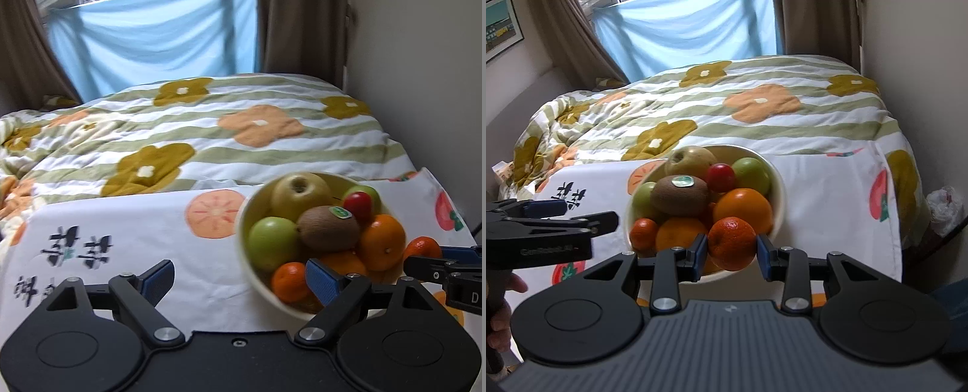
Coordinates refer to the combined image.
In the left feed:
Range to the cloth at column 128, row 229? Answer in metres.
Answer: Around 0.304 metres
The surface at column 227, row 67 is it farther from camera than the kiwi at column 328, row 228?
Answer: Yes
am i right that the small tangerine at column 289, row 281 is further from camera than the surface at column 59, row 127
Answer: No
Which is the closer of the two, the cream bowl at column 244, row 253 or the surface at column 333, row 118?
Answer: The cream bowl at column 244, row 253
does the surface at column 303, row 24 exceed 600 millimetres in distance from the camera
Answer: Yes
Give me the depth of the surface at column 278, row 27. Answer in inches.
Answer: Around 43.6 inches
